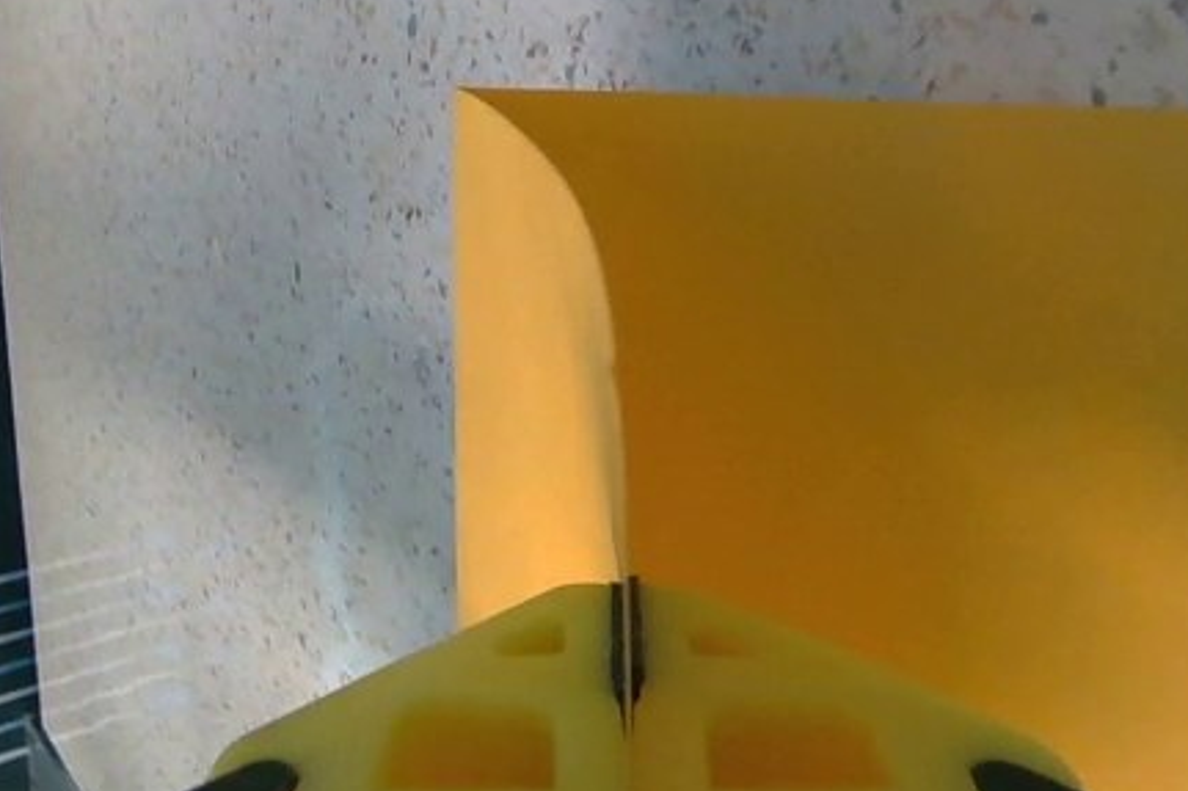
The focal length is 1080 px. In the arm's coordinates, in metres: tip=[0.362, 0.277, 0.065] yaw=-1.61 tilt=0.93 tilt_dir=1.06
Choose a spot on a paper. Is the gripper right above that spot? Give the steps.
Paper: at (944, 401)
Spot straight below the gripper: (900, 541)
Offset right in the picture: about 0.001 m
Offset up in the picture: about 0.015 m
Picture right, in the arm's axes = (cos(yaw), sin(yaw)) = (cos(-1.61), sin(-1.61)) = (-0.039, -0.999)
Picture up, in the arm's axes = (-sin(yaw), cos(yaw)) = (0.999, -0.039)
Move = offset right * picture right + offset up * picture up = 0.001 * (-0.039, -0.999) + 0.015 * (0.999, -0.039) = (0.015, -0.002) m
New position = tip + move = (0.362, 0.277) + (0.015, -0.002) = (0.377, 0.275) m
Length of the move = sqrt(0.015^2 + (-0.002)^2) = 0.015 m
Lined up (within 0.02 m)? 0.015 < 0.02, so yes
